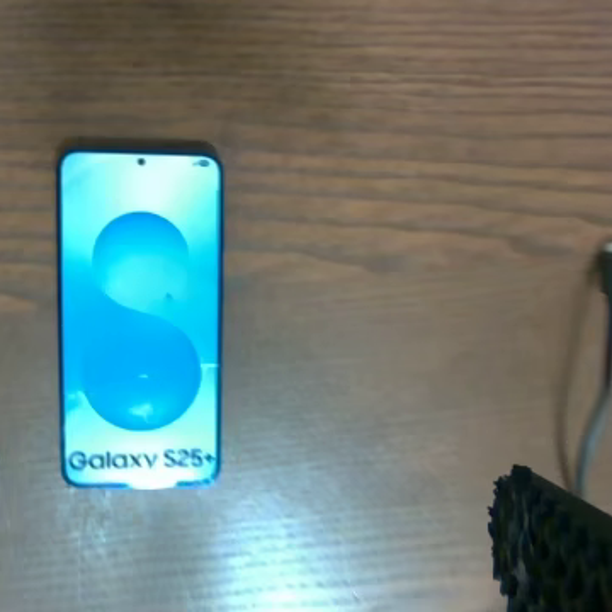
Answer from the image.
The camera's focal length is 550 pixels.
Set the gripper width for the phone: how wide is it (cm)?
7.3 centimetres

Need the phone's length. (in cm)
16.3 centimetres

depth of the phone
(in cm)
25.0 centimetres

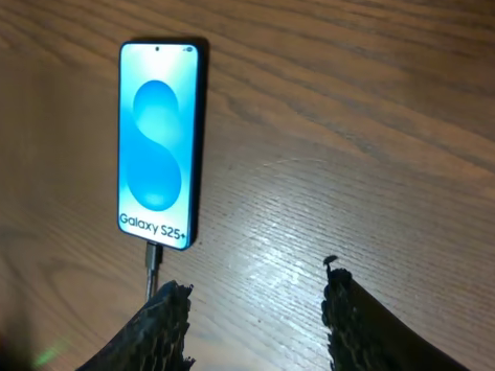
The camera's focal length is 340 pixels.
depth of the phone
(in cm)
24.7 centimetres

